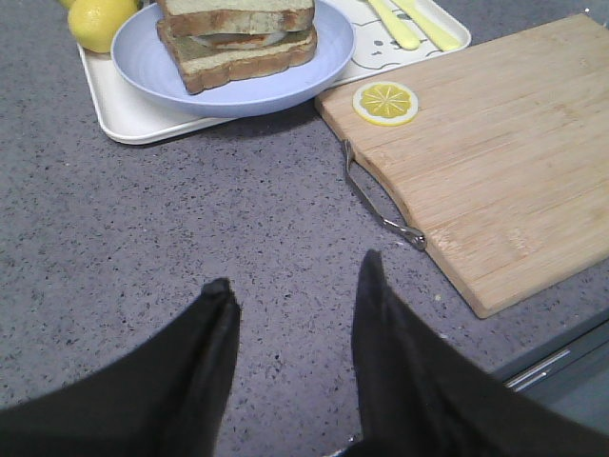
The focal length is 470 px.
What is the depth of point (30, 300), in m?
0.31
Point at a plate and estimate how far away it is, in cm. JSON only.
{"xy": [143, 61], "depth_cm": 45.0}
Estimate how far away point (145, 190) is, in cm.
36.7
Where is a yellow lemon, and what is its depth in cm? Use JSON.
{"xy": [383, 102], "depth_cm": 40.8}
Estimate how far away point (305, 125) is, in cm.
41.9
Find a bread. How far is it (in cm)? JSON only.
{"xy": [188, 16], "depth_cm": 38.2}
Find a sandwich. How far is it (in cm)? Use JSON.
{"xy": [221, 42], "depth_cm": 42.4}
